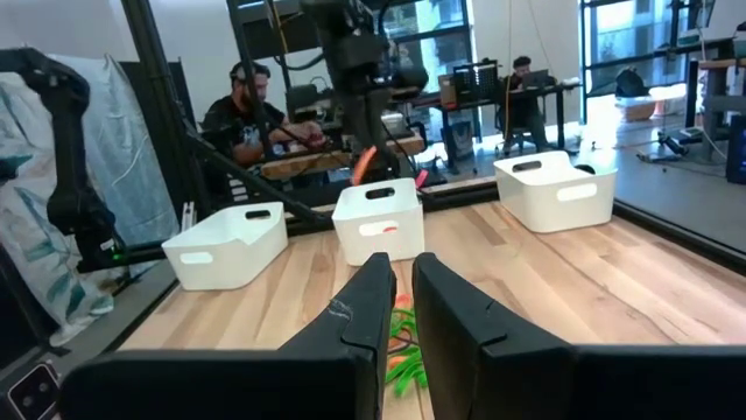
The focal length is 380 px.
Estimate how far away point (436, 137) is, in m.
3.719
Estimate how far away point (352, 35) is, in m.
0.444
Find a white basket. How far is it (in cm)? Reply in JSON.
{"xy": [222, 252], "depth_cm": 56.8}
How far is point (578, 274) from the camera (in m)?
0.456
